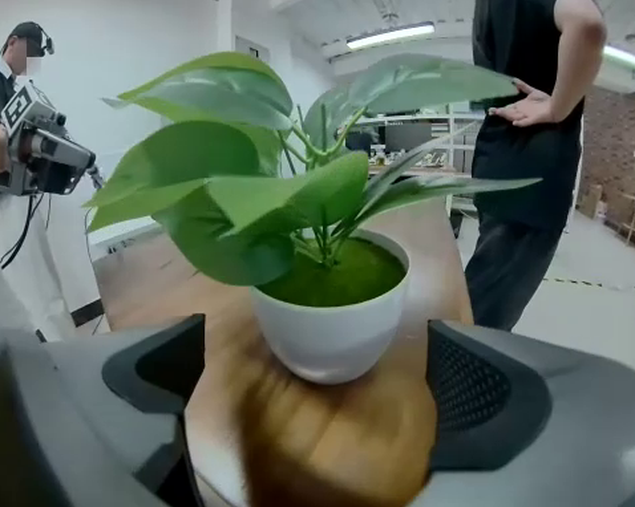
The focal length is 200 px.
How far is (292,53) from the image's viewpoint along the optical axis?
6.785 ft

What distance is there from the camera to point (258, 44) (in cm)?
139.4

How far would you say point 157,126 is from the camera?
1113 millimetres

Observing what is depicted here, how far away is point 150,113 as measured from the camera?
3.380 ft

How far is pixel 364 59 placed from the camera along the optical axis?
259.8 cm

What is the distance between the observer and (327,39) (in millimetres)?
2263

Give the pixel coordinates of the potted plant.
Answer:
(322,288)

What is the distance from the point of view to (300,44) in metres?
2.143
